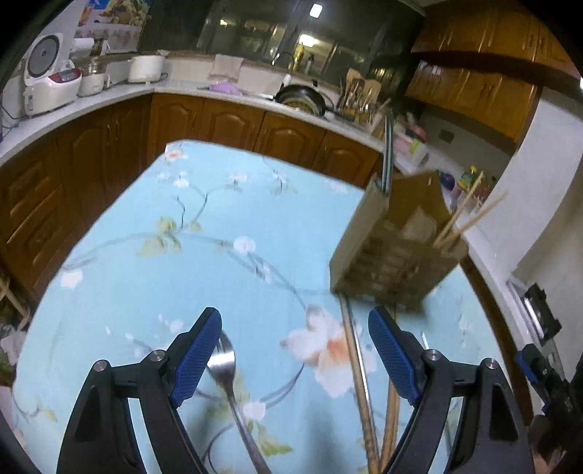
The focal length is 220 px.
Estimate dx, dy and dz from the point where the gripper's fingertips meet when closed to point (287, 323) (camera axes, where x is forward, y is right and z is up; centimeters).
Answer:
(9.6, -0.8, -4.3)

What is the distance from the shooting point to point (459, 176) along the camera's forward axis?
1.13 m

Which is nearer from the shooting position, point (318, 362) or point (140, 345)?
point (140, 345)

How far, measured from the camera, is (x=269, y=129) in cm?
109.0

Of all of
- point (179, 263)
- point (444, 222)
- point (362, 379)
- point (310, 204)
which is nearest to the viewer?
point (362, 379)

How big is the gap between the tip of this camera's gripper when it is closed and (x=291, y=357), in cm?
9.9

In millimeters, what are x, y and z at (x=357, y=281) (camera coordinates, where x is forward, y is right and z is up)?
(267, 77, -38)

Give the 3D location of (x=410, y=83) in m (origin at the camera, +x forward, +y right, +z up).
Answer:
(1.291, 0.960, 1.375)

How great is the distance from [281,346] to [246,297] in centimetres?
6.4

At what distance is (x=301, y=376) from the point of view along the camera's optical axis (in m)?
0.19

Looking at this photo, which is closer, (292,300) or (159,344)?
(159,344)

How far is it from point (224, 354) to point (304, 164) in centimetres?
122.4

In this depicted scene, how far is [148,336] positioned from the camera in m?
0.16

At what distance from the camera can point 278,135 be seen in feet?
3.66

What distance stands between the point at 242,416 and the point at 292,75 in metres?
1.76

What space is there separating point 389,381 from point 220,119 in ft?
4.24

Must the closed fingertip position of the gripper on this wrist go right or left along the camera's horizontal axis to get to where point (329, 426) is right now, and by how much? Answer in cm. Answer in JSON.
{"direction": "right", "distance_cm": 3.2}

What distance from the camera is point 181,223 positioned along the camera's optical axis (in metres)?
0.28

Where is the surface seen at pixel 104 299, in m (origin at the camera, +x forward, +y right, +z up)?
(0.161, -0.191, -0.050)

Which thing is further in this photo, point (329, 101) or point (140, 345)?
point (329, 101)

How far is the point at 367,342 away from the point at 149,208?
1.126 ft

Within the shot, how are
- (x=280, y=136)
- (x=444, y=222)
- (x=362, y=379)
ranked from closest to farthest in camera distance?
1. (x=362, y=379)
2. (x=444, y=222)
3. (x=280, y=136)

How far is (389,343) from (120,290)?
0.780 ft

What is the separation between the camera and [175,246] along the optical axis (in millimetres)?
245

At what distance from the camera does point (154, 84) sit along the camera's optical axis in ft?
2.99

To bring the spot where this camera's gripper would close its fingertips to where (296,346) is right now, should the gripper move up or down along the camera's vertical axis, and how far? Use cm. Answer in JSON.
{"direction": "down", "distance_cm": 6.2}

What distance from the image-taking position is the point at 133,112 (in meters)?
0.78
